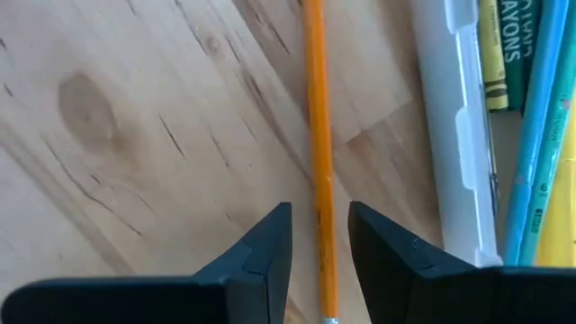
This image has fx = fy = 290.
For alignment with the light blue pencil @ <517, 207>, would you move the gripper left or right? Hmm, right.
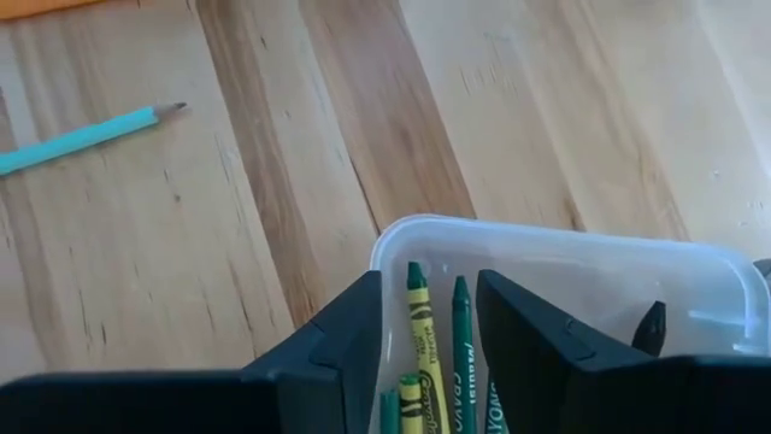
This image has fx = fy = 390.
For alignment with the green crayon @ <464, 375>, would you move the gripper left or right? Hmm, right.
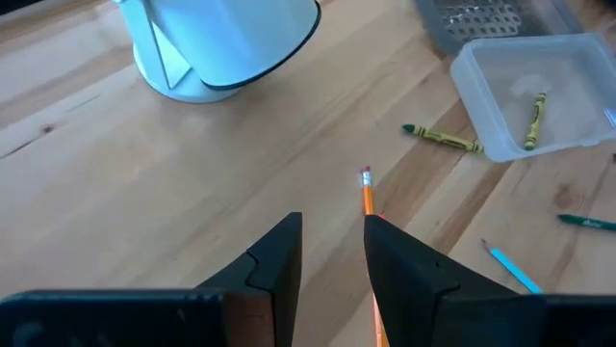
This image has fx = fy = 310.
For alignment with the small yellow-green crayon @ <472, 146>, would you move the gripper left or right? Hmm, right.
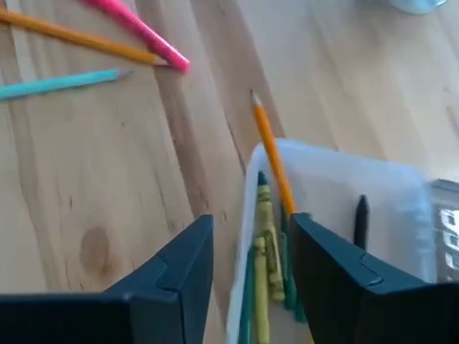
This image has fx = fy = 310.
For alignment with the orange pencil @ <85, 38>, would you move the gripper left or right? Hmm, left.
